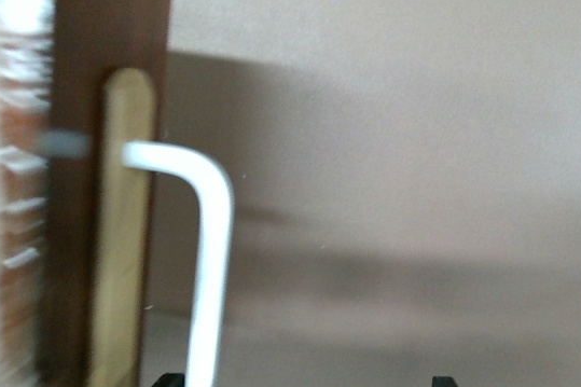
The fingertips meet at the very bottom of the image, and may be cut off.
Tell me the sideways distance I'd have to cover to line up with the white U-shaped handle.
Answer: left 1.5 in
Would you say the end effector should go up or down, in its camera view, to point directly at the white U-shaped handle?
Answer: up
